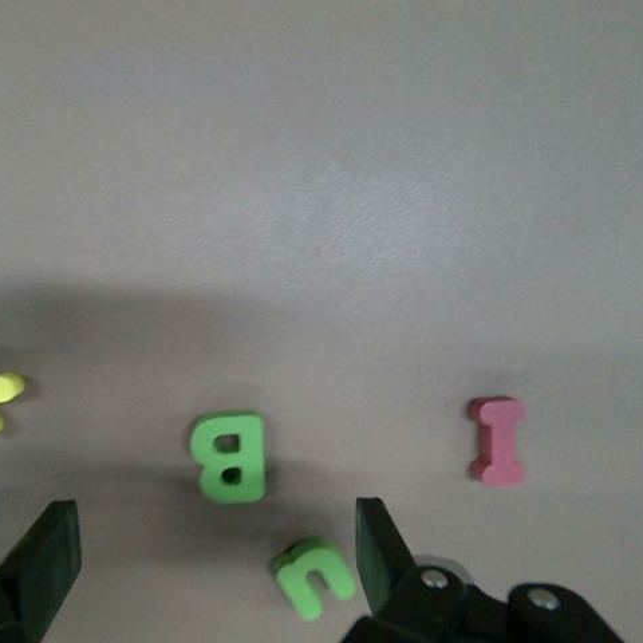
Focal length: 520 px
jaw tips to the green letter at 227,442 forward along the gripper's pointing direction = 0.023m
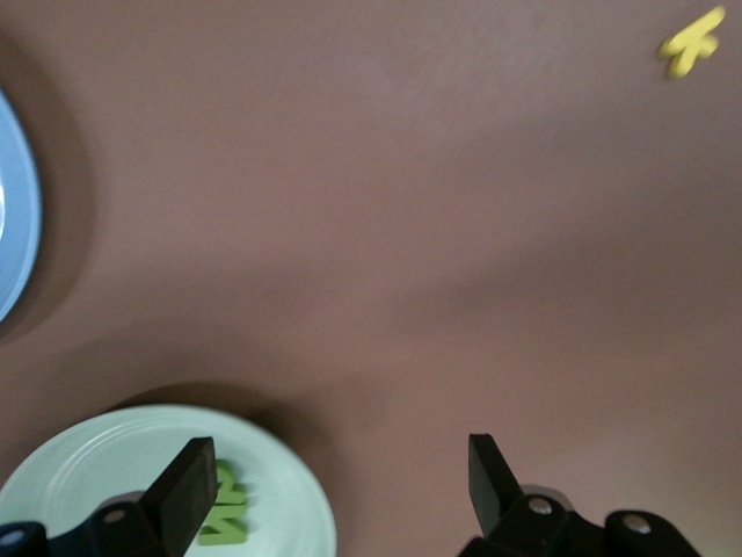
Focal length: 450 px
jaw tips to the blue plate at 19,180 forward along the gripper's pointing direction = 0.070m
